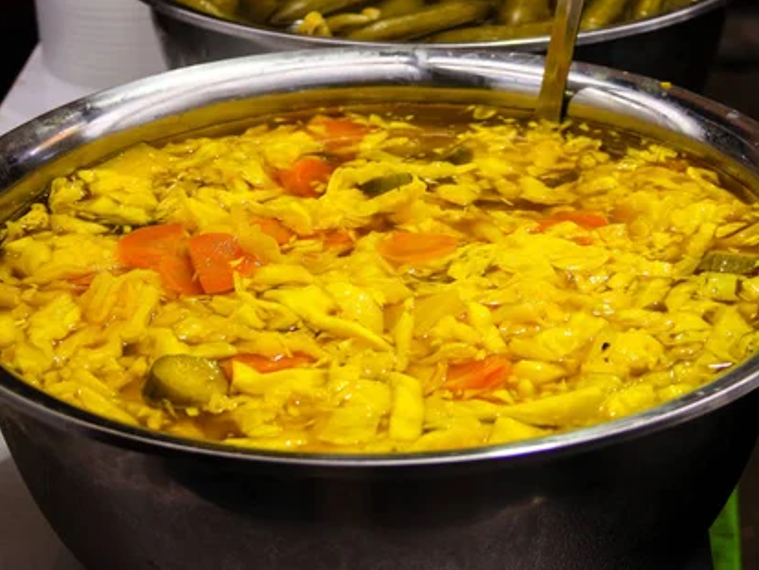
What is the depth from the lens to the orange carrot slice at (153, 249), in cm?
130.7
